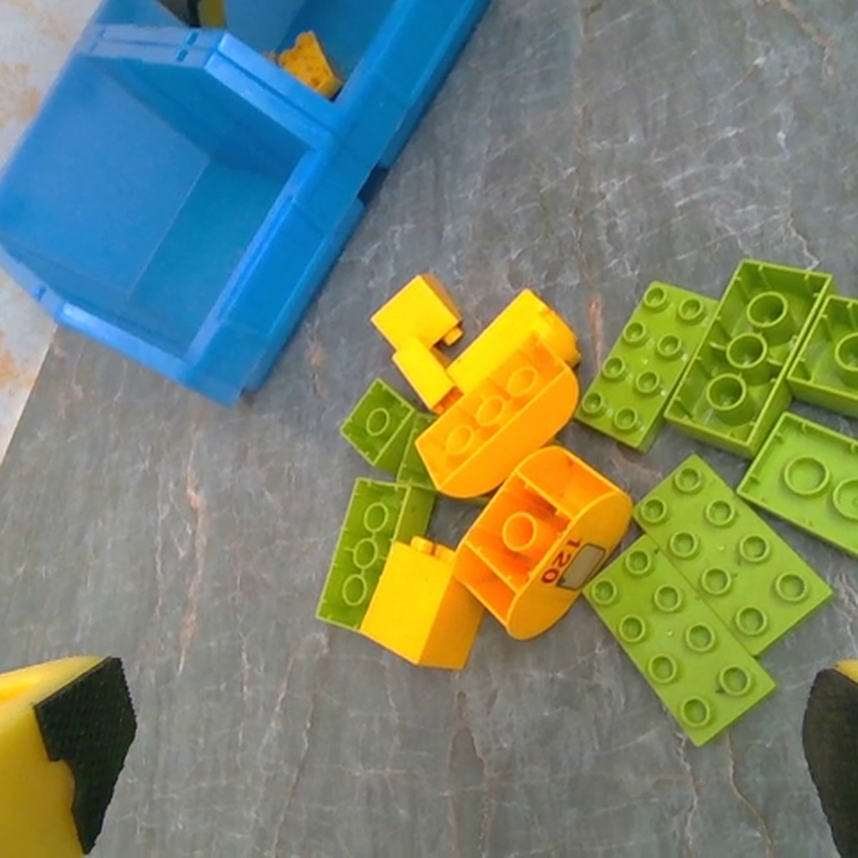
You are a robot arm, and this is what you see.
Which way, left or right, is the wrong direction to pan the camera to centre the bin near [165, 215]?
Right
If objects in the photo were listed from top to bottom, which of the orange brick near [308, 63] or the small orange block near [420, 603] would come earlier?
The orange brick
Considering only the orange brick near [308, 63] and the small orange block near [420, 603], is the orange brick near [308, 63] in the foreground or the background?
The background
